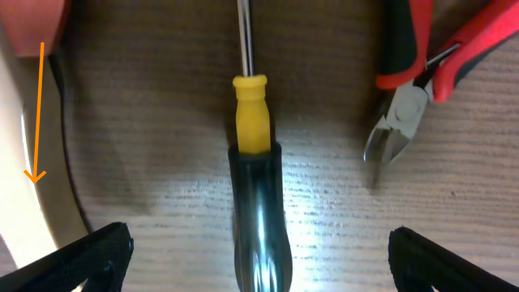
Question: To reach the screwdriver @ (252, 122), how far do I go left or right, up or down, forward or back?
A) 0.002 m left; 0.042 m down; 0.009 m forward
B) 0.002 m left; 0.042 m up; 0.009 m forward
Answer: B

